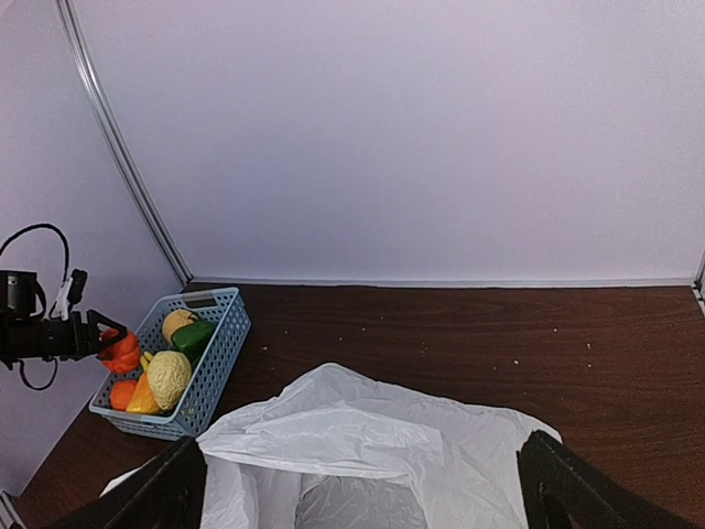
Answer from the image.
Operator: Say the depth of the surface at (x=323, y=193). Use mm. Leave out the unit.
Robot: 653
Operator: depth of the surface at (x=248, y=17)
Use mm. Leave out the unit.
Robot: 495
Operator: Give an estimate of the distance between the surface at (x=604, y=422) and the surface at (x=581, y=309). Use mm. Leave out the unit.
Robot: 204
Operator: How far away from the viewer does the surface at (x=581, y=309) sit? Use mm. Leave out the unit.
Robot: 511
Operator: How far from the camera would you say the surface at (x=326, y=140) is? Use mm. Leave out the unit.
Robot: 589
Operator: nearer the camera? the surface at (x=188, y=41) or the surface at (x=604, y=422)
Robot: surface at (x=604, y=422)
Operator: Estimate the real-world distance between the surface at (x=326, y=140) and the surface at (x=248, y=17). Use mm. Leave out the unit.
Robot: 250
